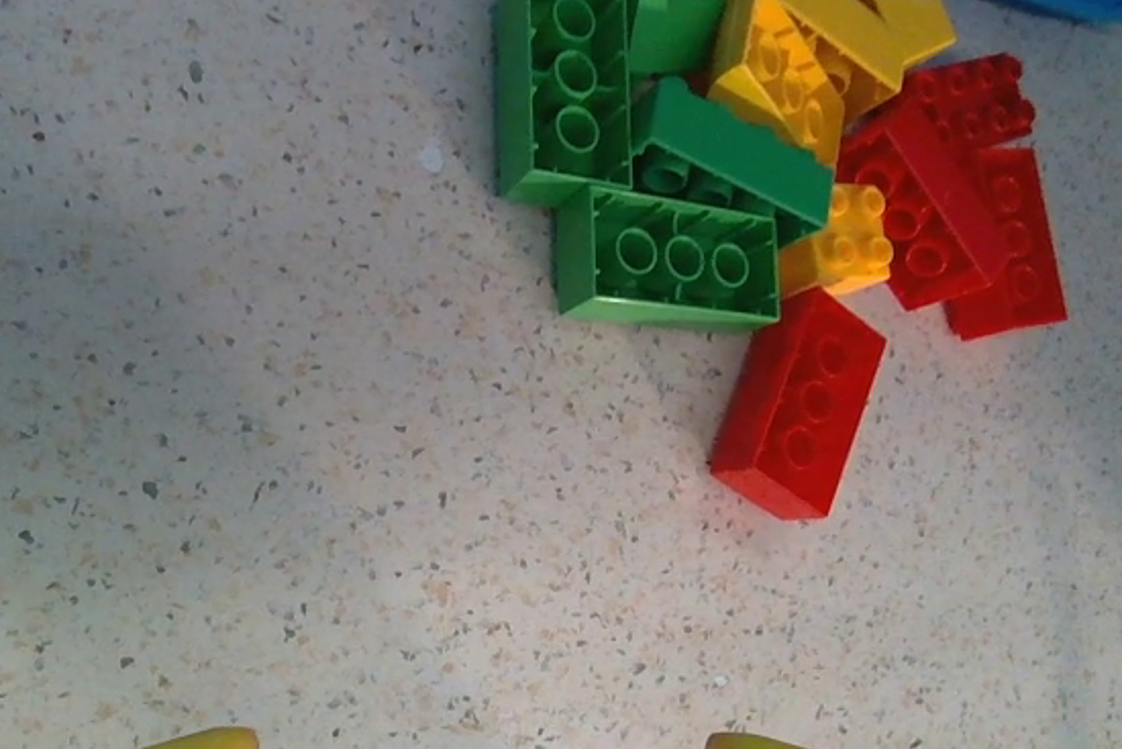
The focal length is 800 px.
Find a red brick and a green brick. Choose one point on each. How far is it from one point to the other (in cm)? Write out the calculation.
Red brick: at (800, 403), depth ≈ 23.4 cm
Green brick: at (668, 258), depth ≈ 22.0 cm
Difference in the image plane ≈ 5.8 cm
Depth difference = 23.4 − 22.0 = 1.4 cm
Straight-line distance = √(difference in the image plane² + depth difference²) = √(5.8² + 1.4²) = 6.0 cm
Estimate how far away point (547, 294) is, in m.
0.230
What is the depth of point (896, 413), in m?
0.278
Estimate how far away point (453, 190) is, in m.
0.221
